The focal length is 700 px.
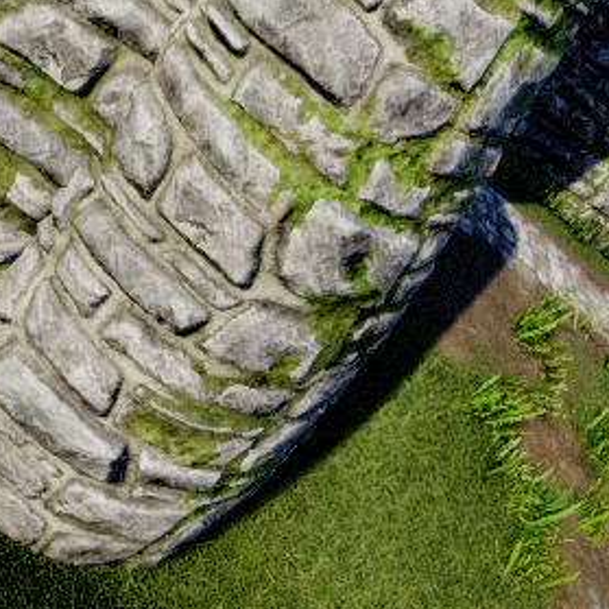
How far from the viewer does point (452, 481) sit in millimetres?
6020

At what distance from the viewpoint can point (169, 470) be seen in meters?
3.83

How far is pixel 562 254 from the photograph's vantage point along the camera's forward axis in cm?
1041

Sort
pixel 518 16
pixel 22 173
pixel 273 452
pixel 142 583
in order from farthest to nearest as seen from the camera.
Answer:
pixel 142 583
pixel 273 452
pixel 22 173
pixel 518 16

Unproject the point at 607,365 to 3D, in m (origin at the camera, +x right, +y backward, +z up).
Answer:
(3.81, -8.59, -0.72)

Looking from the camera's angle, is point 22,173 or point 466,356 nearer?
point 22,173

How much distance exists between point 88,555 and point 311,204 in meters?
2.51

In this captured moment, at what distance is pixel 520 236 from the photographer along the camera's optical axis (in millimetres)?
9724

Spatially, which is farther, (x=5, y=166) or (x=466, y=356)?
(x=466, y=356)

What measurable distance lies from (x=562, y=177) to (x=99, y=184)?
9.86 metres

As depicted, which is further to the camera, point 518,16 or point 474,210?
point 474,210

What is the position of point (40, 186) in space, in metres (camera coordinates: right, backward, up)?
(-1.28, -3.50, 0.60)

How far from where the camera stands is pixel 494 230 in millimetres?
9221

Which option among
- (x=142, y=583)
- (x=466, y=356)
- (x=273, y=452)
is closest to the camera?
(x=273, y=452)

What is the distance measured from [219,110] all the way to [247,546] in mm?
3217

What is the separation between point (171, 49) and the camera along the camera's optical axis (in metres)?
3.04

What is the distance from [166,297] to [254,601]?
2.53m

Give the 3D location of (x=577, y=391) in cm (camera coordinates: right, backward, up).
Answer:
(317, -802, -96)

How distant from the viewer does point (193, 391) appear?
350cm

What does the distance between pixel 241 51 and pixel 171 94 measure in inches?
15.4

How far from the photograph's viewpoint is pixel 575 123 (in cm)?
1103

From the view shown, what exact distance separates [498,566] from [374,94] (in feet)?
14.4

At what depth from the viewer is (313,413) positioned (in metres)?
4.09
